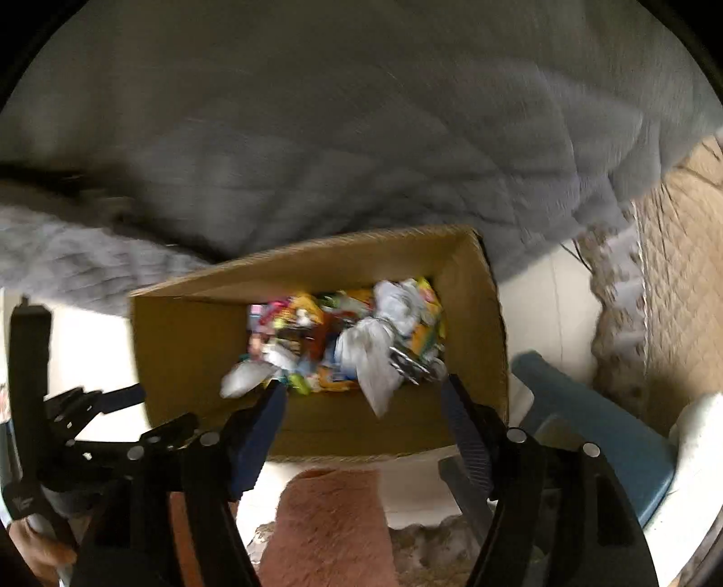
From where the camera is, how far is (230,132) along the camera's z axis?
92 millimetres

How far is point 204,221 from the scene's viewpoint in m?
0.167

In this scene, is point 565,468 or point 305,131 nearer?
point 565,468

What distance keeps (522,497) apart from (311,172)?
16.7 cm

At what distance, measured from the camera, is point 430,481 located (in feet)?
1.832

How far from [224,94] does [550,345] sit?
62.6 centimetres

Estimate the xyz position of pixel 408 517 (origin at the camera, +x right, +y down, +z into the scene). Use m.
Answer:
(0.111, 0.519, 0.564)

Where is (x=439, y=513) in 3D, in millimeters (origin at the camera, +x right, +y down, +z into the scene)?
(192, 510, 555)

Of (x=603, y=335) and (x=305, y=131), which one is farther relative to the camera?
(x=603, y=335)

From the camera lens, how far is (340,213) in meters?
0.198

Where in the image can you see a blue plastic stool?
(601, 429)

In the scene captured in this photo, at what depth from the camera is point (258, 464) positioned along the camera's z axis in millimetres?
81

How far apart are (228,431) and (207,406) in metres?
0.296

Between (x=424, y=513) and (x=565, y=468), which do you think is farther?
(x=424, y=513)

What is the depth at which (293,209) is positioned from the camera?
7.10 inches

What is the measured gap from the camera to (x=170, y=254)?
0.627 ft

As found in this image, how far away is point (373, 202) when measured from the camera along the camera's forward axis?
7.34 inches

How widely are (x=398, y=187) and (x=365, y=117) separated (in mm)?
71
